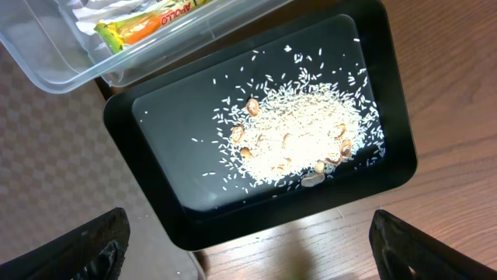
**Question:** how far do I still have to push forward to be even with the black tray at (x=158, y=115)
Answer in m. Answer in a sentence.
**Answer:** To be level with the black tray, the gripper must still advance 0.190 metres.

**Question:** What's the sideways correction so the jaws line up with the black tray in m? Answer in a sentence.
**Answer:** The horizontal offset in the image from the tool tip to the black tray is 0.098 metres left.

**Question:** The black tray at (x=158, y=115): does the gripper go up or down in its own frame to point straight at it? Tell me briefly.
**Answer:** Move down.

